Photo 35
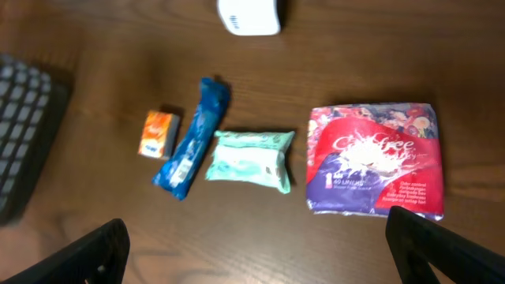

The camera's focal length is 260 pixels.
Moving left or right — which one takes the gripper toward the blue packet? left
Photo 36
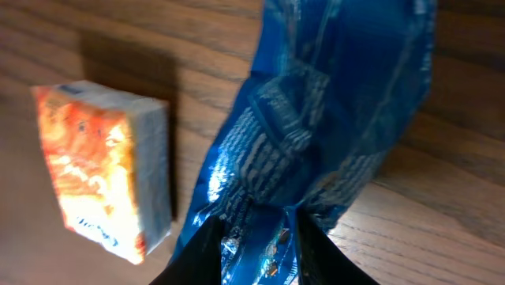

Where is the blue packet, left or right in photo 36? right
